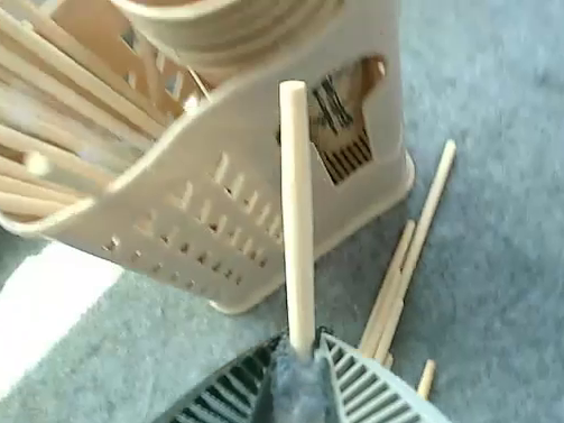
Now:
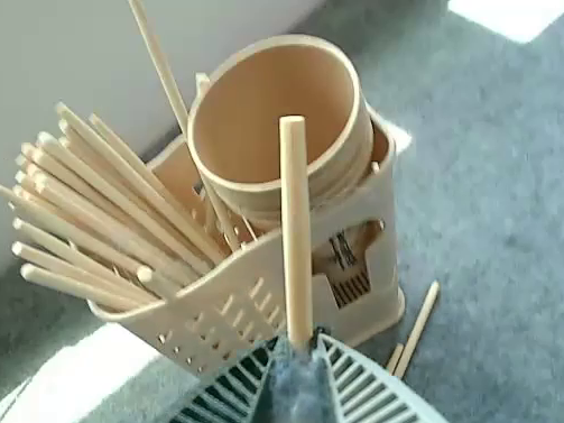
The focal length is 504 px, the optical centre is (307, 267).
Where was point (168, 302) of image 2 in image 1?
[99, 200]
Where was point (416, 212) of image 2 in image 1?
[423, 54]
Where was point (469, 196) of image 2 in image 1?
[490, 26]
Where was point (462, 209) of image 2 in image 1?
[482, 43]
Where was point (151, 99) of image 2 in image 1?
out of view
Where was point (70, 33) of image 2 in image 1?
out of view
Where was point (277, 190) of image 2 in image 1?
[221, 11]
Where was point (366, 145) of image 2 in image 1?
out of view
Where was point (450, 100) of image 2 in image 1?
out of view
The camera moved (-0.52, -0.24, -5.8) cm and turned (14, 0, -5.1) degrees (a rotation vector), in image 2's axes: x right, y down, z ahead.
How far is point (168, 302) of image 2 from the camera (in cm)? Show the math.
Same point in image 1: (99, 200)
Lens distortion: small
Without the rotation = (99, 200) rotated by (-14, 0, 5.1) degrees = (102, 305)
Shift in x = 102 - 168 = -66 px
Pixels from centre = 102 - 307 = -205 px
Depth = (focal length · move right - pixels from centre · move ahead) / shift = (504 · (-0.52) - (-205) · (-5.8)) / (-66) = (-262.08 - 1189) / (-66) = -1451.08 / (-66) = 22.0 cm
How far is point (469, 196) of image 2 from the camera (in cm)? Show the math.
Same point in image 1: (490, 26)
Lens distortion: small
Without the rotation = (490, 26) rotated by (-14, 0, 5.1) degrees = (490, 179)
Shift in x = 490 - 469 = 21 px
Pixels from centre = 490 - 307 = 183 px
Depth = (focal length · move right - pixels from centre · move ahead) / shift = (504 · (-0.52) - 183 · (-5.8)) / 21 = (-262.08 - (-1061.4)) / 21 = 799.32 / 21 = 38.1 cm
